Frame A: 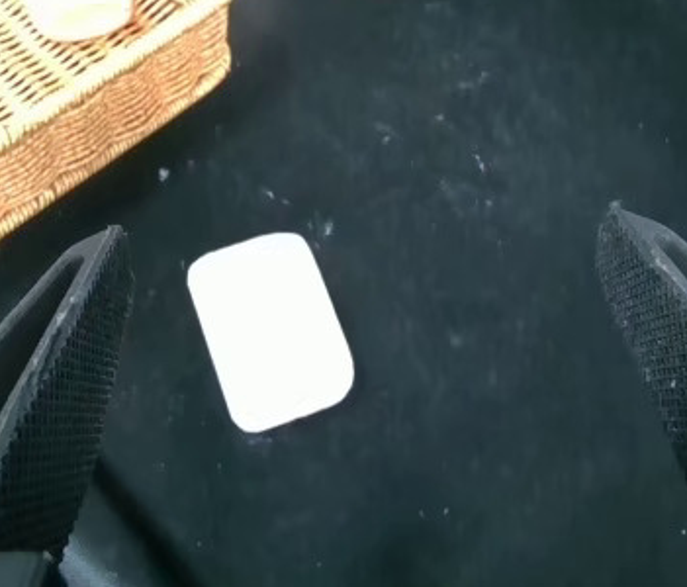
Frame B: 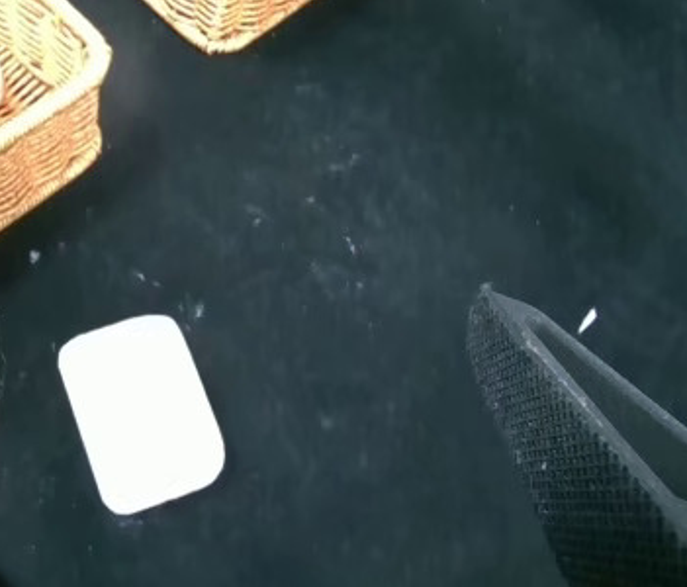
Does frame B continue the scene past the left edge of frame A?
No
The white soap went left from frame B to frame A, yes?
No
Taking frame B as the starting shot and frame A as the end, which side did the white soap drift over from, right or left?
Left
